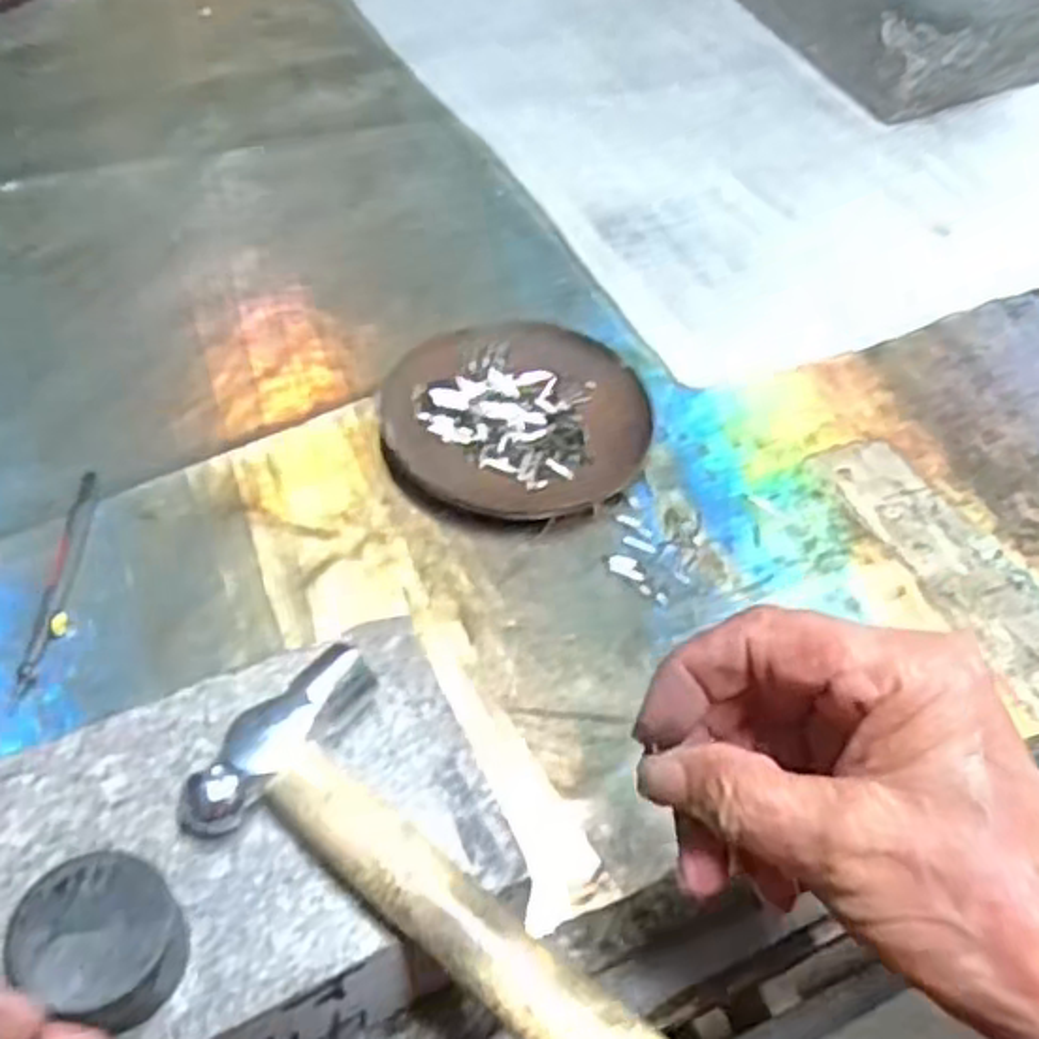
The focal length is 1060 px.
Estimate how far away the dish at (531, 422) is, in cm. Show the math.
Edges: (379, 422), (652, 422)
Real size ≈ 12.1 cm
Apparent size = 652 - 379 = 273 px
Depth = focal length × real size / apparent size = 1060 × 12.1 / 273 = 47.0 cm
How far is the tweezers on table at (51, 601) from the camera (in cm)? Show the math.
Edges: (95, 471), (21, 699)
Real size ≈ 9.1 cm
Apparent size = √((95 - 21)² + (699 - 471)²) = 240 px
Depth = focal length × real size / apparent size = 1060 × 9.1 / 240 = 40.2 cm
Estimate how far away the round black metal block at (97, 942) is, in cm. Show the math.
Edges: (3, 942), (190, 942)
Real size ≈ 4.5 cm
Apparent size = 190 - 3 = 187 px
Depth = focal length × real size / apparent size = 1060 × 4.5 / 187 = 25.5 cm
